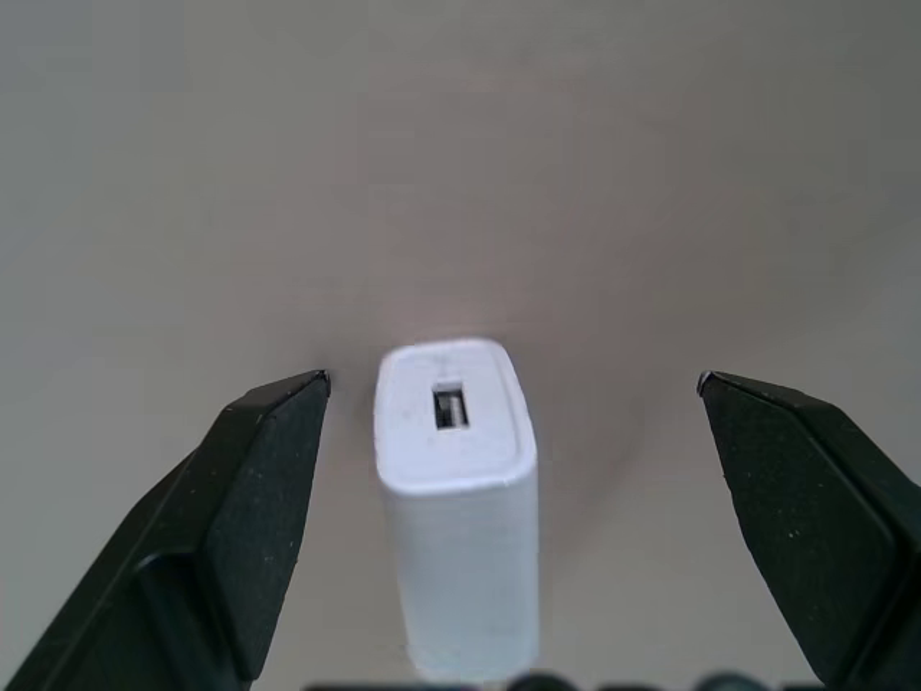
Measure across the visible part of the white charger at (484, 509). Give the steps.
Physical size ≈ 2.3 cm
Endpoints: (390, 520), (537, 503)
Apparent size = √((537 - 390)² + (520 - 503)²) = 148 px
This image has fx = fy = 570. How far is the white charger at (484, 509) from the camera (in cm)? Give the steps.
Depth = focal length · physical size / apparent size = 570 · 2.3 / 148 = 8.9 cm
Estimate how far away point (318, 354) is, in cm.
11.2
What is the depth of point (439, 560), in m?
0.089
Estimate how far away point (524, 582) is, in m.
0.092
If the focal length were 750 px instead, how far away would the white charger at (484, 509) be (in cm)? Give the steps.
Depth = focal length · physical size / apparent size = 750 · 2.3 / 148 = 11.7 cm
